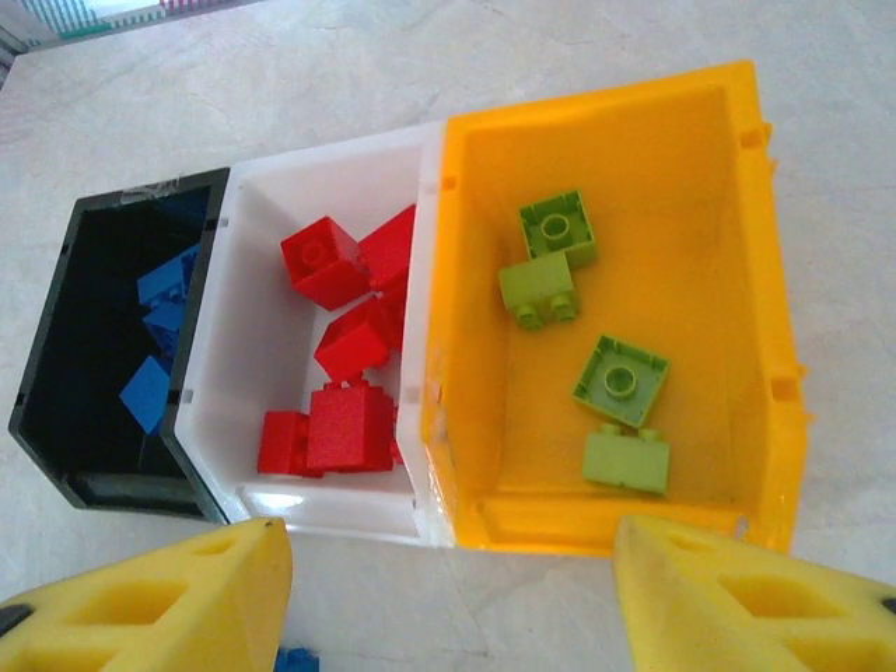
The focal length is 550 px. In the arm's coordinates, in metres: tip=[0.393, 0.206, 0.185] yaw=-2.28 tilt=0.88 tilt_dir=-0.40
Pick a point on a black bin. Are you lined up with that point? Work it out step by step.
Black bin: pixel (84, 322)
Spot straight below the gripper: (571, 546)
Offset right in the image ≈ -0.268 m
Offset up in the image ≈ 0.126 m
Image right, in the arm's axes = (cos(yaw), sin(yaw)) = (cos(-2.28), sin(-2.28)) = (-0.651, -0.759)
Image up, in the arm's axes = (-sin(yaw), cos(yaw)) = (0.759, -0.651)
Move = offset right * image right + offset up * image up = -0.268 * (-0.651, -0.759) + 0.126 * (0.759, -0.651) = (0.270, 0.121) m
New position = tip + move = (0.393, 0.206) + (0.270, 0.121) = (0.663, 0.327) m
Length of the move = sqrt(0.270^2 + 0.121^2) = 0.296 m
Lined up (within 0.02 m)? 0.296 >= 0.02, so no
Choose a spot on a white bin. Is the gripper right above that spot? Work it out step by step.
White bin: pixel (252, 350)
Spot straight below the gripper: (571, 546)
Offset right in the image ≈ -0.149 m
Offset up in the image ≈ 0.095 m
Image right, in the arm's axes = (cos(yaw), sin(yaw)) = (cos(-2.28), sin(-2.28)) = (-0.651, -0.759)
Image up, in the arm's axes = (-sin(yaw), cos(yaw)) = (0.759, -0.651)
Move = offset right * image right + offset up * image up = -0.149 * (-0.651, -0.759) + 0.095 * (0.759, -0.651) = (0.169, 0.051) m
New position = tip + move = (0.393, 0.206) + (0.169, 0.051) = (0.562, 0.257) m
Length of the move = sqrt(0.169^2 + 0.051^2) = 0.177 m
Lined up (within 0.02 m)? 0.177 >= 0.02, so no
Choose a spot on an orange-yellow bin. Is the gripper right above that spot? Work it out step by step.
Orange-yellow bin: pixel (700, 252)
Spot straight below the gripper: (571, 546)
Offset right in the image ≈ 0.068 m
Offset up in the image ≈ 0.128 m
Image right, in the arm's axes = (cos(yaw), sin(yaw)) = (cos(-2.28), sin(-2.28)) = (-0.651, -0.759)
Image up, in the arm's axes = (-sin(yaw), cos(yaw)) = (0.759, -0.651)
Move = offset right * image right + offset up * image up = 0.068 * (-0.651, -0.759) + 0.128 * (0.759, -0.651) = (0.053, -0.135) m
New position = tip + move = (0.393, 0.206) + (0.053, -0.135) = (0.446, 0.071) m
Length of the move = sqrt(0.053^2 + (-0.135)^2) = 0.145 m
Lined up (within 0.02 m)? 0.145 >= 0.02, so no
